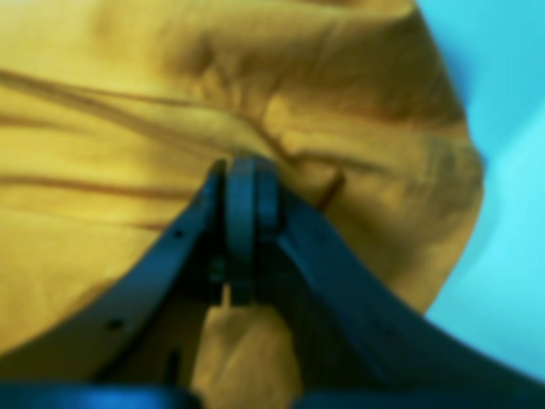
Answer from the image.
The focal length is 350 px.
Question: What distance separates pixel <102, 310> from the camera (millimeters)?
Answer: about 59mm

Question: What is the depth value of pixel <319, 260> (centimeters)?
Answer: about 7.5cm

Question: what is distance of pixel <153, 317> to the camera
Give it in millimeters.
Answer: about 59mm

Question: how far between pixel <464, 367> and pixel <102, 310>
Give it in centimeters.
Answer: about 5.8cm

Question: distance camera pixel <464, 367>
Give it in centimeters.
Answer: about 5.2cm

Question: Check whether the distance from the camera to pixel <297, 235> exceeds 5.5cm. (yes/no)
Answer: yes

